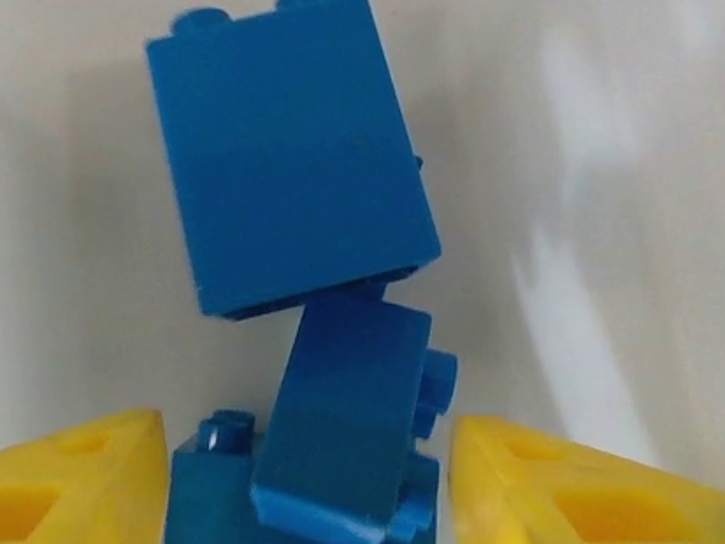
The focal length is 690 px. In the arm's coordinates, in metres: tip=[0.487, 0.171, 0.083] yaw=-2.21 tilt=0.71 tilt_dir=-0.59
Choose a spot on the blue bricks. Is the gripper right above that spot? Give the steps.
Blue bricks: at (288, 160)
Spot straight below the gripper: (310, 447)
Error right in the image ≈ -0.002 m
Error up in the image ≈ 0.037 m
Image right, in the arm's axes = (cos(yaw), sin(yaw)) = (cos(-2.21), sin(-2.21)) = (-0.597, -0.803)
Image up, in the arm's axes = (-sin(yaw), cos(yaw)) = (0.803, -0.597)
Move = error right × image right + error up × image up = -0.002 × (-0.597, -0.803) + 0.037 × (0.803, -0.597) = (0.031, -0.020) m
New position = tip + move = (0.487, 0.171) + (0.031, -0.020) = (0.518, 0.151) m
Length of the move = √(0.031² + (-0.020)²) = 0.037 m
Lined up (within 0.02 m)? 0.037 ≥ 0.02, so no
